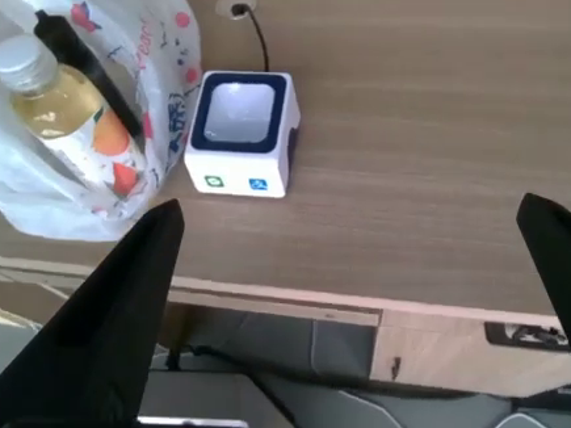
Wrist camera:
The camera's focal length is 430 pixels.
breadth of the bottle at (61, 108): 6.0 centimeters.
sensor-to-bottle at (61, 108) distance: 32.9 centimeters.
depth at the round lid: 29.8 centimeters.
